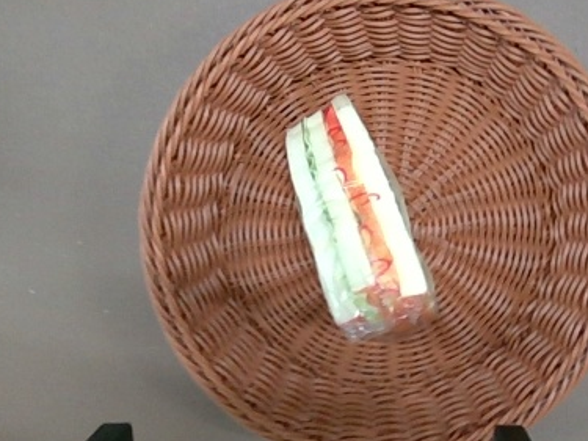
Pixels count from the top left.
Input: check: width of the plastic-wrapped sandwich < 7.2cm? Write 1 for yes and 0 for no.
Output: 1
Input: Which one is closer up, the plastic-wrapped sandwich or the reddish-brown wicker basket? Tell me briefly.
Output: Closer: the plastic-wrapped sandwich
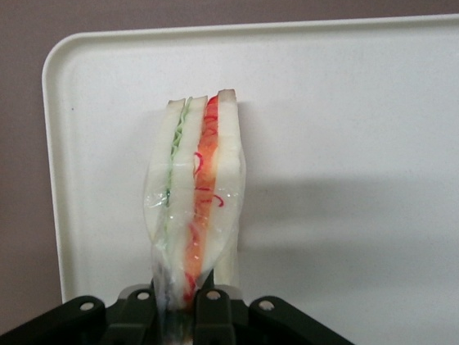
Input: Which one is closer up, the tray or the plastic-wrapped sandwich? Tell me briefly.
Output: Closer: the plastic-wrapped sandwich
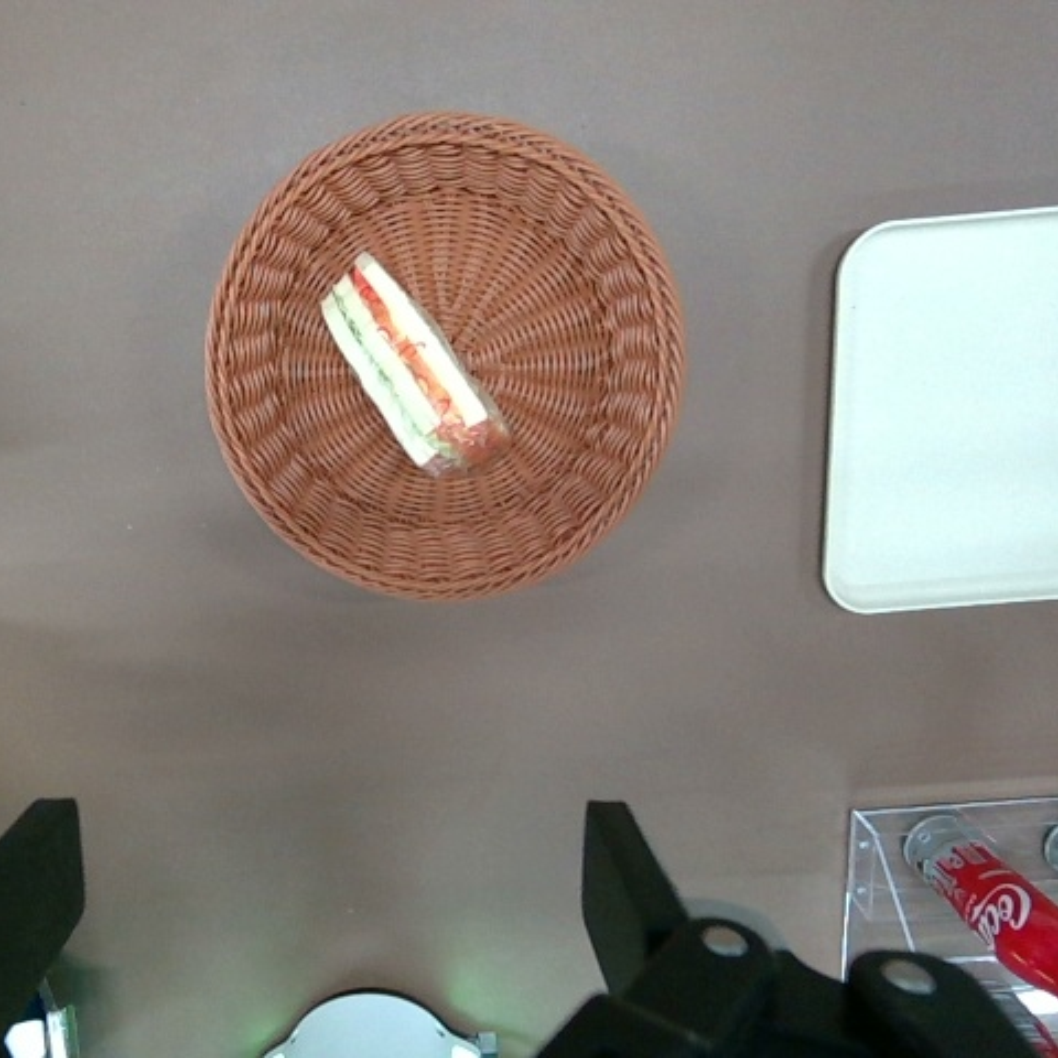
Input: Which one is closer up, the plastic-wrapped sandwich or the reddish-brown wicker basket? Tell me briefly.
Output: Closer: the plastic-wrapped sandwich
